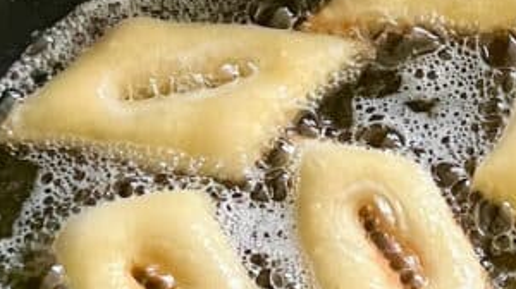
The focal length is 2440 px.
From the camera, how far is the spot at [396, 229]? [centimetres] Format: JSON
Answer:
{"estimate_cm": 70.9}
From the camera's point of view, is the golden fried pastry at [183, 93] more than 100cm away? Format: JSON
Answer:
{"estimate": false}
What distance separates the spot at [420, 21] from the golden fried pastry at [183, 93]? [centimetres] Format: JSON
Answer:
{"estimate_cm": 7.7}
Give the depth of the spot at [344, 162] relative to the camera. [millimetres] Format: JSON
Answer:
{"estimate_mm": 715}
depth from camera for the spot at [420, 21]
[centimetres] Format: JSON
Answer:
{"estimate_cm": 75.8}
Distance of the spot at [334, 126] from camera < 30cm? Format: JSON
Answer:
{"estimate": false}
